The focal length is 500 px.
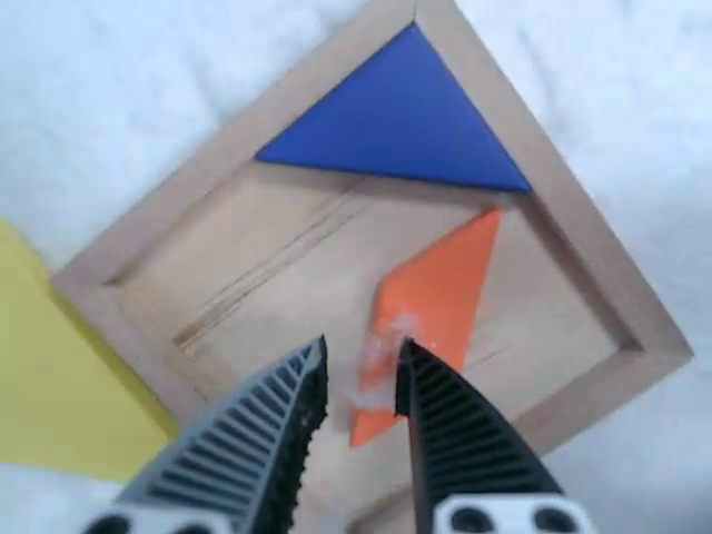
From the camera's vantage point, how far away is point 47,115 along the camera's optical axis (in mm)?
122

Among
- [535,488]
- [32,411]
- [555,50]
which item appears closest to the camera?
[535,488]

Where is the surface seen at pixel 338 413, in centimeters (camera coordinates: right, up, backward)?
(-0.2, -4.3, -14.2)

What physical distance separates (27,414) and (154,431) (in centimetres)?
3.5

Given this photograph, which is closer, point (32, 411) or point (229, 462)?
point (229, 462)

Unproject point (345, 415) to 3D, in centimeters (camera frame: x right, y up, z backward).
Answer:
(0.0, -4.4, -14.2)

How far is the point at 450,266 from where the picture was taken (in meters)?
0.126

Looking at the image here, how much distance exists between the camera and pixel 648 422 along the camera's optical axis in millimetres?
144

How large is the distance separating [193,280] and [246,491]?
0.201 feet

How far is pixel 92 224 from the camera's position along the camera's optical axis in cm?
13.0

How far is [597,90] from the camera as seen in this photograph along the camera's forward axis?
0.115m

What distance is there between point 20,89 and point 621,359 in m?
0.164

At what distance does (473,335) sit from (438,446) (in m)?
0.045

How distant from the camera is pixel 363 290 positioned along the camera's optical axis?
0.131 m

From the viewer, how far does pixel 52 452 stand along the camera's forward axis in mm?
143

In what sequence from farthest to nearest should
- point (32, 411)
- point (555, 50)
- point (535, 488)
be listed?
point (32, 411) > point (555, 50) > point (535, 488)

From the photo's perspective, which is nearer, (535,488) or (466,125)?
(535,488)

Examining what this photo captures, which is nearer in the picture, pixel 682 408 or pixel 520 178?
pixel 520 178

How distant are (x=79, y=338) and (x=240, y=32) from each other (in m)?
0.086

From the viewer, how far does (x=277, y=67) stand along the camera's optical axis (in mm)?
118

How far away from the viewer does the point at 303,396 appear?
11.0 centimetres

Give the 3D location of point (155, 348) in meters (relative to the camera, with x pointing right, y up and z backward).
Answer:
(-0.050, -0.023, -0.134)

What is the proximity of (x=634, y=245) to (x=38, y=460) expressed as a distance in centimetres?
17.2
